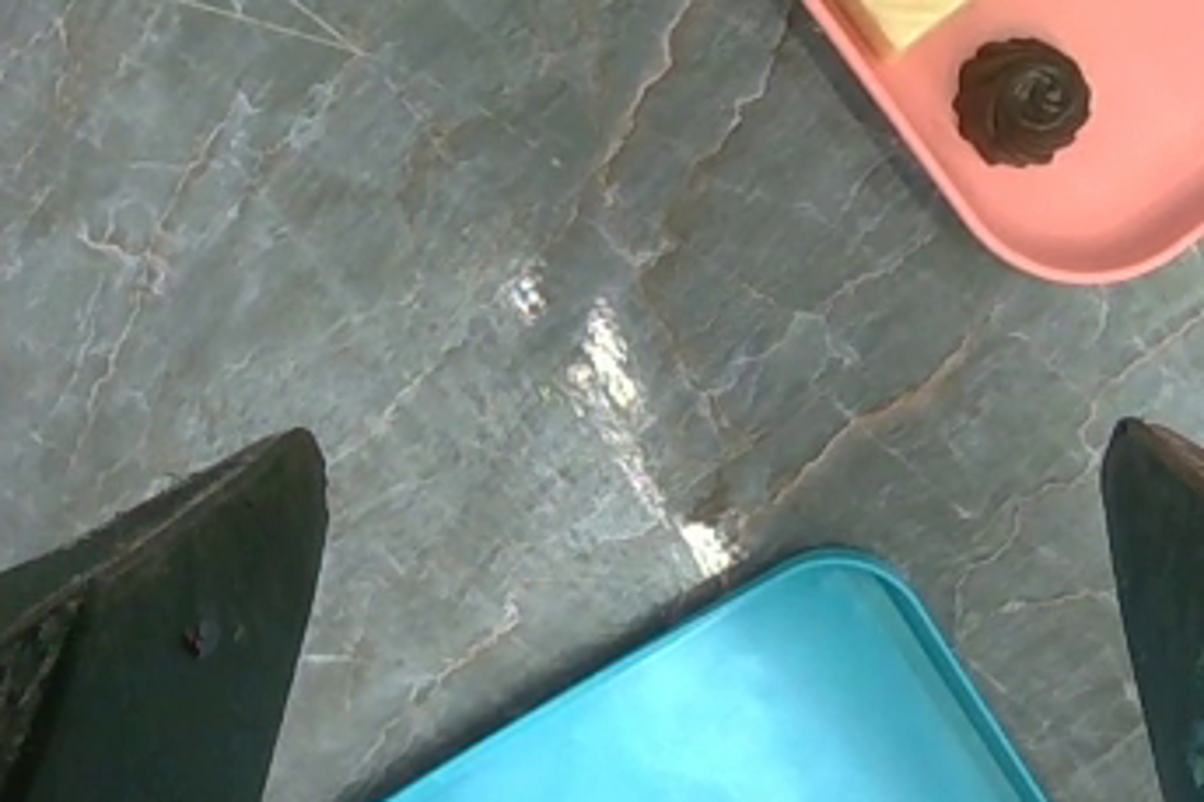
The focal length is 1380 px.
Does the right half of the photo contain less or more of the dark chocolate at (1023, 96) than the left half? -> more
If the dark chocolate at (1023, 96) were pushed to the right in the image, would it end up nearer the photo's centre? -> no
